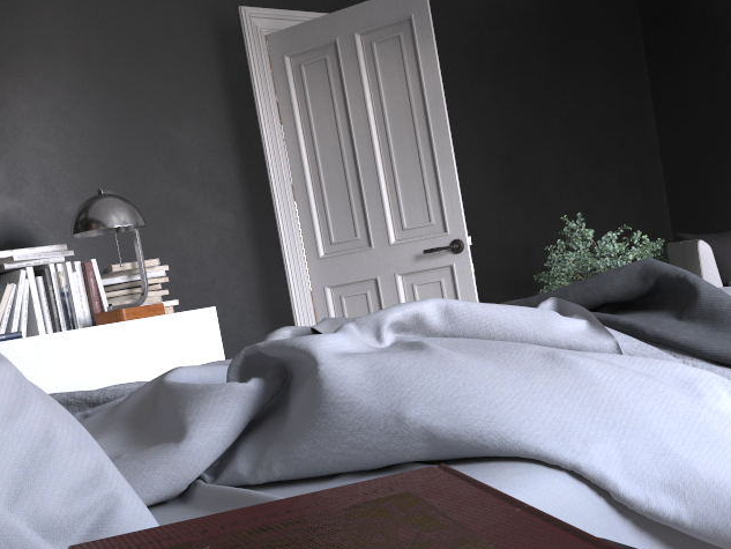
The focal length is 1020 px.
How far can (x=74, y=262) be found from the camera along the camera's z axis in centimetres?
478

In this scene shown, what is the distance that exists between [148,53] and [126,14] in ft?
0.71

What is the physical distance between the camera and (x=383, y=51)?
5.68 m

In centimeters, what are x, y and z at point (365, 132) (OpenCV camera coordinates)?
(0, -78, 576)

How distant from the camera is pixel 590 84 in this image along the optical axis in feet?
26.9

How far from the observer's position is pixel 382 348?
172 cm

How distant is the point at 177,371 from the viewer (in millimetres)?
1745

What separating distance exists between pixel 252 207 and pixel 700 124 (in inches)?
172

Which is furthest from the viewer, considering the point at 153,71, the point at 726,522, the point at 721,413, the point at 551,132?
the point at 551,132

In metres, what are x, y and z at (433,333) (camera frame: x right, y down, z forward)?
(0.12, 0.10, 1.80)

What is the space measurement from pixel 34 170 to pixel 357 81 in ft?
5.84

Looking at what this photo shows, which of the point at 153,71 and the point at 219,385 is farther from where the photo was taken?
the point at 153,71

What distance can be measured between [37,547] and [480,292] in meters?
6.08

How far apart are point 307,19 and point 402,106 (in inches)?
40.6

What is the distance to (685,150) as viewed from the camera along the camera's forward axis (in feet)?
28.1

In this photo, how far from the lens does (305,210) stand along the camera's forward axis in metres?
6.03

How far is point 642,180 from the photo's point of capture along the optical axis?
28.0ft

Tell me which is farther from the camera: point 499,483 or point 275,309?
point 275,309

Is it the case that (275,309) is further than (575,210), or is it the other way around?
(575,210)

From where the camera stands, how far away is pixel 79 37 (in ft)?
17.4

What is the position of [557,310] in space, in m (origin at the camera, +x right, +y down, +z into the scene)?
(0.36, 0.07, 1.88)

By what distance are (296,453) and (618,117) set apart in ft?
24.3

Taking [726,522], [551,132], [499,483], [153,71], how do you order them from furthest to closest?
[551,132] → [153,71] → [726,522] → [499,483]
